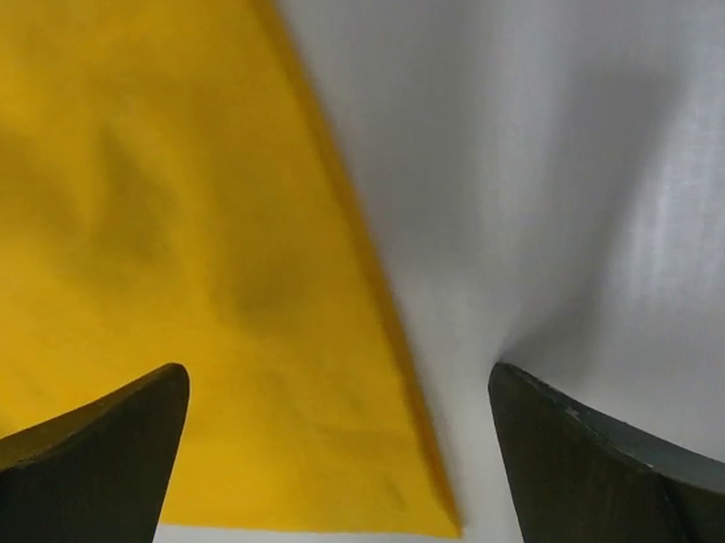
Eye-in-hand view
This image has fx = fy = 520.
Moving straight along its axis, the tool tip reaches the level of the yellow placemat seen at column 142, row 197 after 4 centimeters.
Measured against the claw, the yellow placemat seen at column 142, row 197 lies left.
